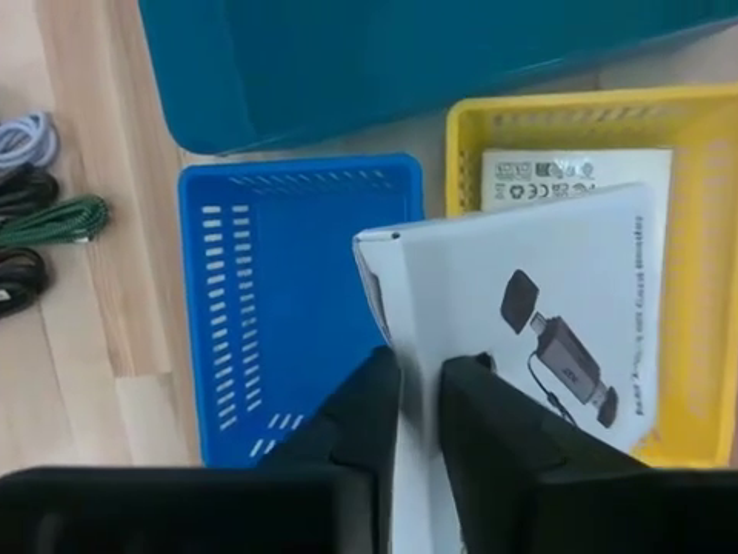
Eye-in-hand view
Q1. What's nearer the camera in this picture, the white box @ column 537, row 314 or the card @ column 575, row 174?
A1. the white box

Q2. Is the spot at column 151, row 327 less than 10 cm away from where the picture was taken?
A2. no

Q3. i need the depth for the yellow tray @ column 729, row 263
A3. 19.5 cm

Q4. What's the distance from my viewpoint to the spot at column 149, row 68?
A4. 28.9 cm

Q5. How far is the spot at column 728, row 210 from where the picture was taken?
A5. 19.5 cm

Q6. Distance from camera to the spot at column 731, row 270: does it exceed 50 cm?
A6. no

